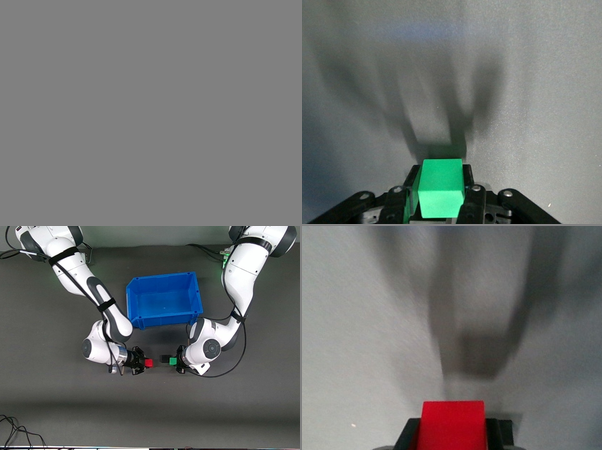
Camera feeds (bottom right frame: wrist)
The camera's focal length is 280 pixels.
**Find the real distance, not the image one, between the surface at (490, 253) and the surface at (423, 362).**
8.5 cm.

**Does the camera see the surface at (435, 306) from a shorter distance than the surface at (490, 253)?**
No.

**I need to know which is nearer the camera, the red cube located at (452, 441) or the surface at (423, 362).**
The red cube located at (452, 441).

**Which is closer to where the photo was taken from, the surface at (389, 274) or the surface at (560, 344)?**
The surface at (389, 274).

